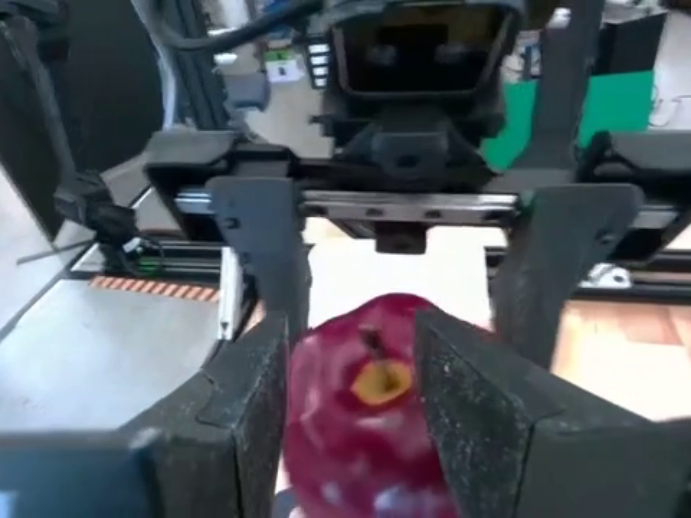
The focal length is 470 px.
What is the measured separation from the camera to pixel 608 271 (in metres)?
0.562

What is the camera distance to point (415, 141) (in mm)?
146

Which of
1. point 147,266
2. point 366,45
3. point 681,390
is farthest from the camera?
point 147,266

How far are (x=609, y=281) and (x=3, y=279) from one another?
111.76 inches

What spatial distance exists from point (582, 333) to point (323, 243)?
30.0cm

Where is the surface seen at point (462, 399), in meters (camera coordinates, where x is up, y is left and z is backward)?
(-0.023, -0.019, -0.080)

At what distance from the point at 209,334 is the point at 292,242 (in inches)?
20.05

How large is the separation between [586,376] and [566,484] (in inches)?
18.96

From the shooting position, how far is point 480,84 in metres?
0.149

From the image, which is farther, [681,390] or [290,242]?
[681,390]

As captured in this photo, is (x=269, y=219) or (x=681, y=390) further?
(x=681, y=390)

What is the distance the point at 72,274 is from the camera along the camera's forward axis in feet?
7.877

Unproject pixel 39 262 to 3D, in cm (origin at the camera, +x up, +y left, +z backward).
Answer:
(-2.1, 174.1, -248.9)

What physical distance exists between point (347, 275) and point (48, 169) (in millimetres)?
2833

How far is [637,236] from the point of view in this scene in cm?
17.3

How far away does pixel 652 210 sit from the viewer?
15.7cm

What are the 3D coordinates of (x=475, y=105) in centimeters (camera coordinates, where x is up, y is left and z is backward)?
(4.8, -4.0, -15.0)

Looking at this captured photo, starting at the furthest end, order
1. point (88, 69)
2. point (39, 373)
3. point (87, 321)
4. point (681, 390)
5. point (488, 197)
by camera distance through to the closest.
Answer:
point (88, 69) → point (87, 321) → point (39, 373) → point (681, 390) → point (488, 197)

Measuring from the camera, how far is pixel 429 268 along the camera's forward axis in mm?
530

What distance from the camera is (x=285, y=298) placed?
145 mm

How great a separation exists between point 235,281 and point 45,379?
167.3cm

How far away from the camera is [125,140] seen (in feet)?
10.409
